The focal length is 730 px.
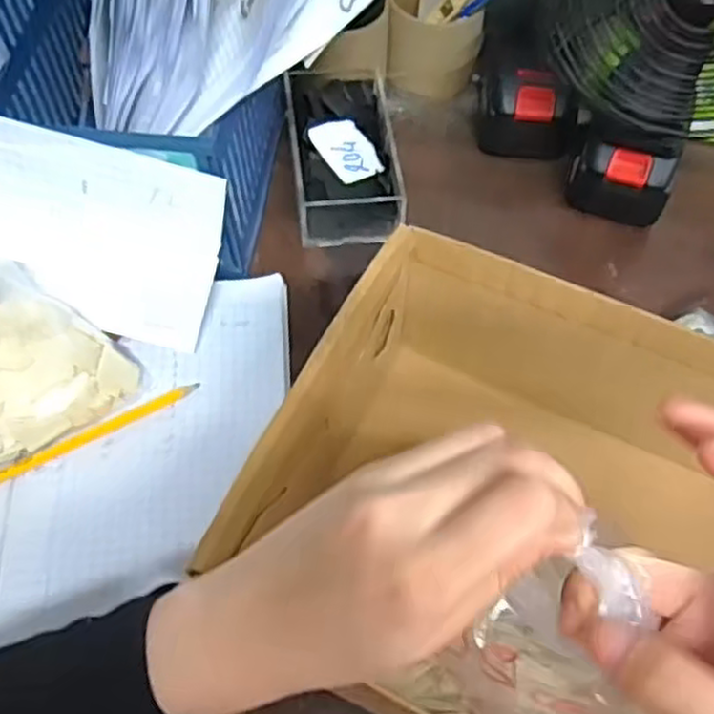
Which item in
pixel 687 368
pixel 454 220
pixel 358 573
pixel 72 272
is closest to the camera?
pixel 358 573

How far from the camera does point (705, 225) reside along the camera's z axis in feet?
1.928

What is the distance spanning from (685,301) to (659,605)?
1.196 feet

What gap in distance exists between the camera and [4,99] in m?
0.511

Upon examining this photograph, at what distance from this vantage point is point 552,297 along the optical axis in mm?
413

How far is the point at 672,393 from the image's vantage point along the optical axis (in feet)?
1.385

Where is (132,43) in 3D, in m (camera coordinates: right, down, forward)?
(-0.124, -0.174, 0.434)

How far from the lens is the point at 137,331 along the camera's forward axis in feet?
1.728

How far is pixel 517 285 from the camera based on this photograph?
42.2 centimetres

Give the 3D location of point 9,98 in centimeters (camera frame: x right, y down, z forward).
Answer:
(-23.2, -17.1, 52.4)

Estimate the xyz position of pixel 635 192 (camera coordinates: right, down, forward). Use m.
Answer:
(0.215, -0.125, 0.558)

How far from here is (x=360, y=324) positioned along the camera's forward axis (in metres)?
0.407

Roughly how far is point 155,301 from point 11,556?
185 millimetres

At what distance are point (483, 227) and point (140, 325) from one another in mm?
272

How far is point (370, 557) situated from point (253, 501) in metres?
0.139

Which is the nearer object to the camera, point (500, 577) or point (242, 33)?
point (500, 577)

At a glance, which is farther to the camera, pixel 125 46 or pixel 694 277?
pixel 694 277

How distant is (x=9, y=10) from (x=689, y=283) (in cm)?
51.8

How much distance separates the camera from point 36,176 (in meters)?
0.487

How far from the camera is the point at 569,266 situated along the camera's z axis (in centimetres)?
57.1

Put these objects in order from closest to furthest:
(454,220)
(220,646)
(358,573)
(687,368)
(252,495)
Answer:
(358,573) → (220,646) → (252,495) → (687,368) → (454,220)

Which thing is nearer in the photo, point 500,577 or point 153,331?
point 500,577

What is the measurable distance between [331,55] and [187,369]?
0.295 meters
